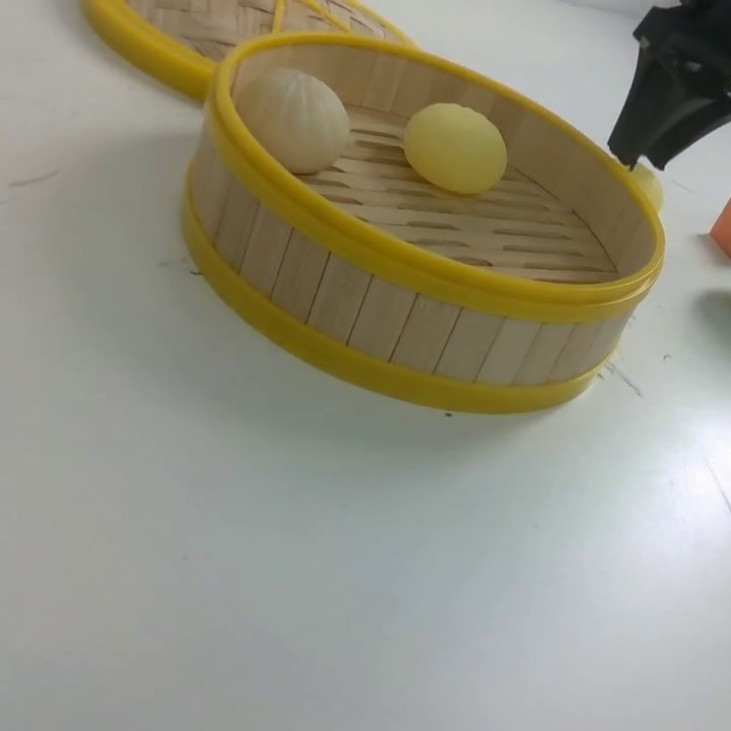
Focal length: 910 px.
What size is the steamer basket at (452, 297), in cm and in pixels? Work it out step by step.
Real size ~ 20.0 cm
Edges: (202, 134), (626, 322)
Size in pixels = sqrt((626 - 202)**2 + (322 - 134)**2) = 464 px
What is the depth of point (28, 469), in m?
0.283
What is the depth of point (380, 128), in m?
0.501
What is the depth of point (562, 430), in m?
0.413
